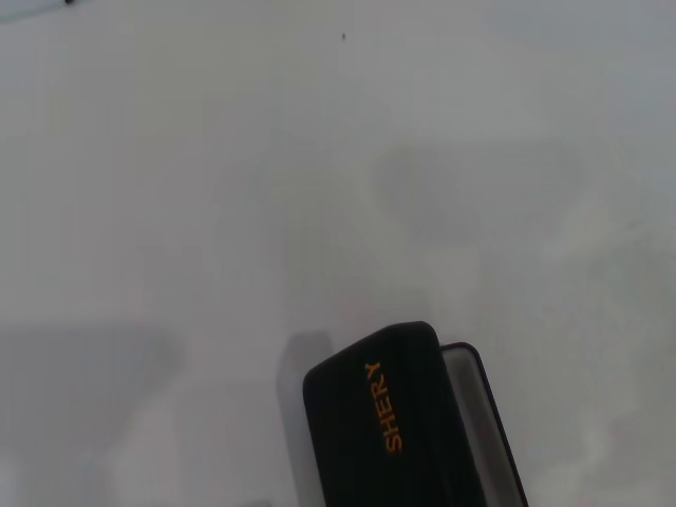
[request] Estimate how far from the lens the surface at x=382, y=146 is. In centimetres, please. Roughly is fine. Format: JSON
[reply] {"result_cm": 41}
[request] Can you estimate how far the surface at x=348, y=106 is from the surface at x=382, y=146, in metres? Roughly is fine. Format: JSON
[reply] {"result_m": 0.04}
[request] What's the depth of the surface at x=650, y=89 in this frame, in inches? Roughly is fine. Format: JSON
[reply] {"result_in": 17}
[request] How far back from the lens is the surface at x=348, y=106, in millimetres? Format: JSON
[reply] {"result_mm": 414}
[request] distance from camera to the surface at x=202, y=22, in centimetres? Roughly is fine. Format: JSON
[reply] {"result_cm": 43}
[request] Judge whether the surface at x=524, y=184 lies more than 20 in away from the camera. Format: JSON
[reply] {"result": false}
